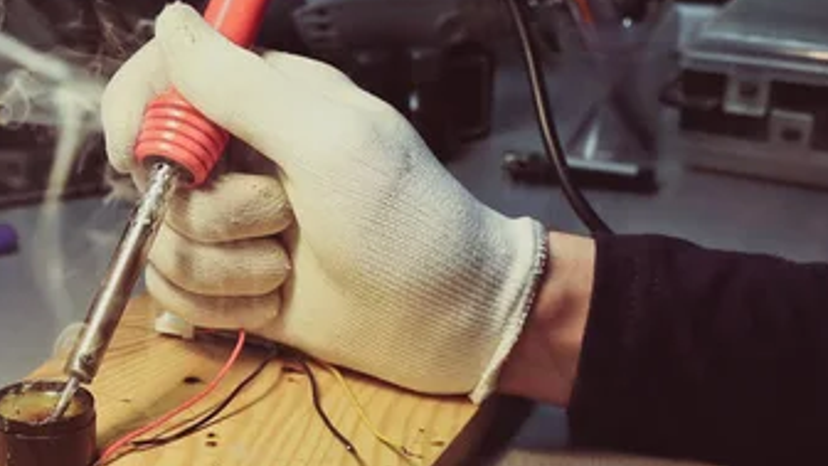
Not the length, the width: how wide is the white cotton glove near (328, 223)? A rough figure will do. About 0.08m.
Looking at this photo, what's the depth of the white cotton glove near (328, 223)? A rough figure will do. About 0.74m.
